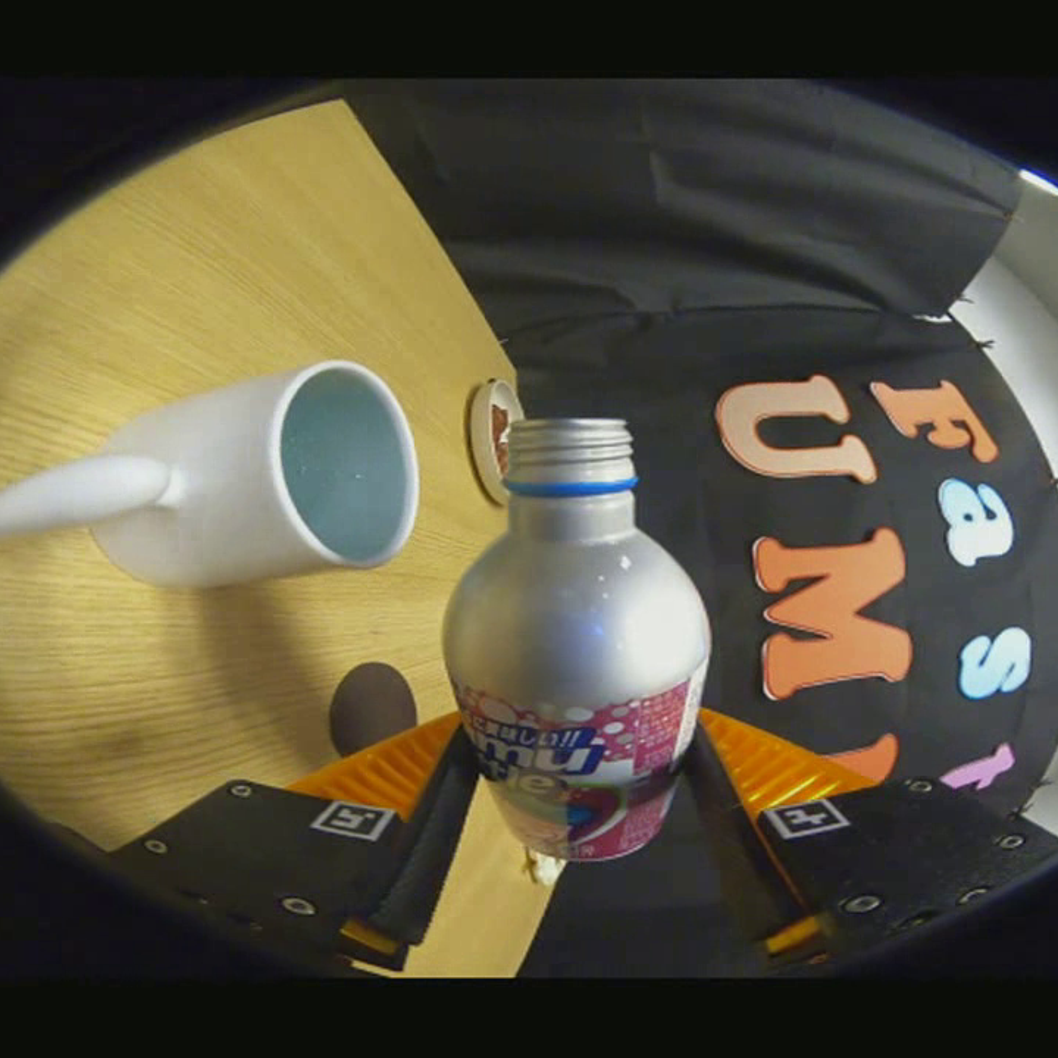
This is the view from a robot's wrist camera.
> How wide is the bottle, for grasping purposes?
2.4 inches
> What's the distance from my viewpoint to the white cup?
4.0 inches
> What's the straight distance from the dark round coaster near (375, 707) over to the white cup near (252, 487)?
8.6 inches
